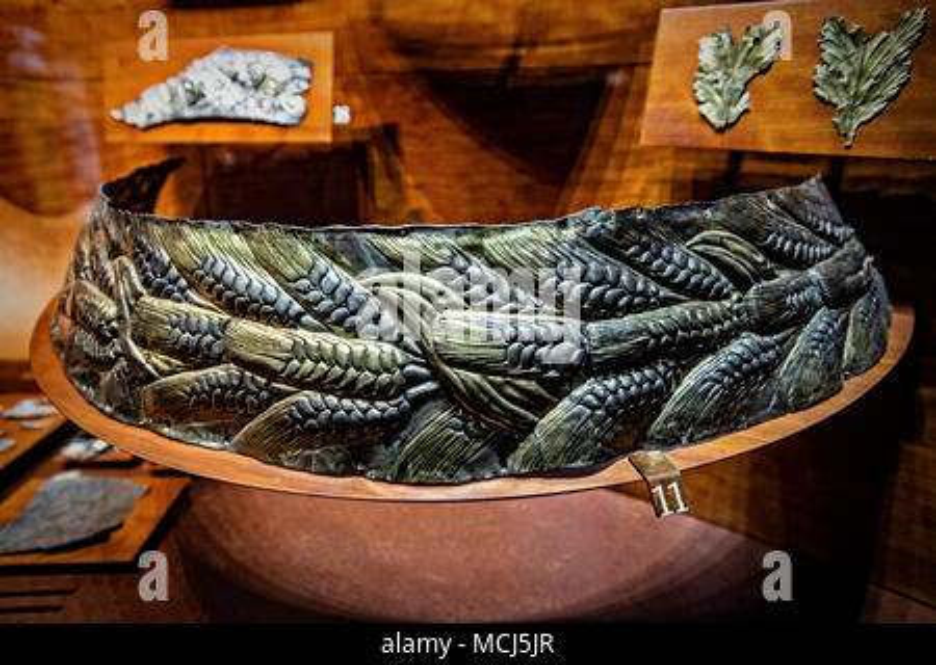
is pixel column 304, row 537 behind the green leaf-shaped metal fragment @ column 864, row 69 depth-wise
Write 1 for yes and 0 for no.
1

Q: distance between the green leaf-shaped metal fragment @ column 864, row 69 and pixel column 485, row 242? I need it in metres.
0.235 m.

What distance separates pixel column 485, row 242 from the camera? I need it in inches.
12.7 in.

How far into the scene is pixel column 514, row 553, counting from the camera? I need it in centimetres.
50.7 cm.

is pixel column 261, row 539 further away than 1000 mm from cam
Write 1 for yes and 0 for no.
0

